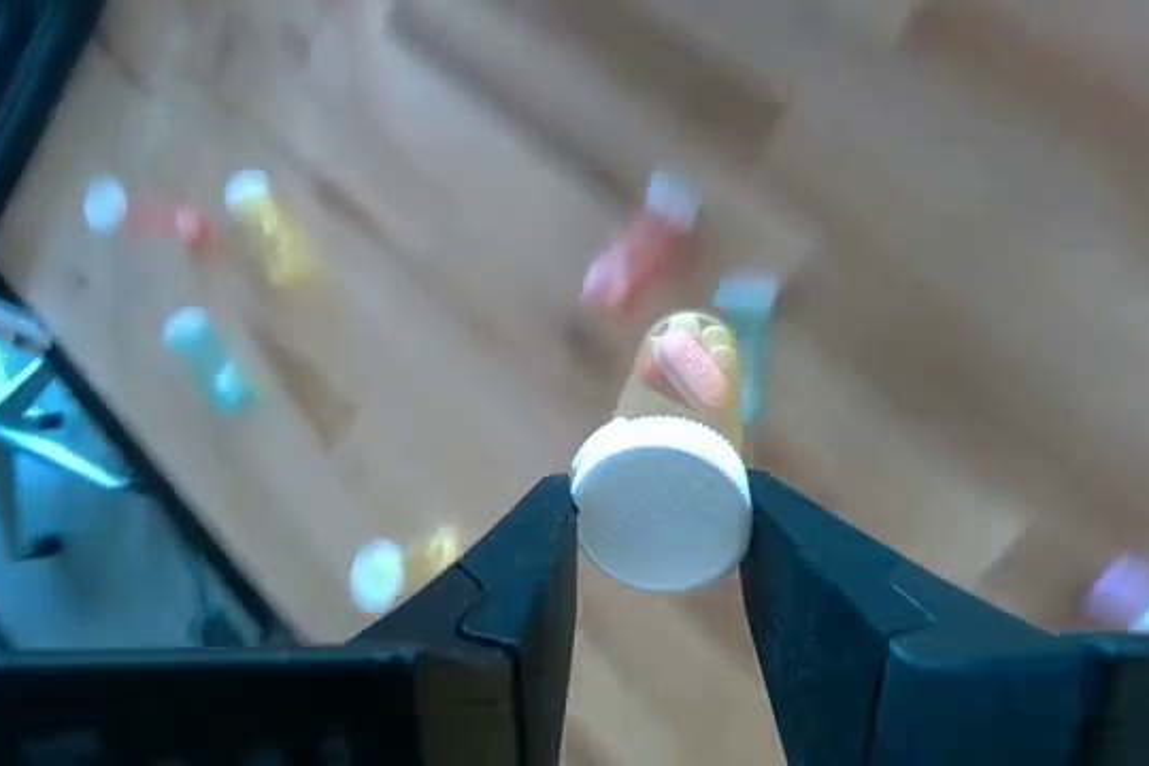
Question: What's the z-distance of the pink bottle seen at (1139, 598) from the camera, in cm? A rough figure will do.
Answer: 27 centimetres

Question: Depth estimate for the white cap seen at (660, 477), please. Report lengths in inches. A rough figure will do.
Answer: 4 inches

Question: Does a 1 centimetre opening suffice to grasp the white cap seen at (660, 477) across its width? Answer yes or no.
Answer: no

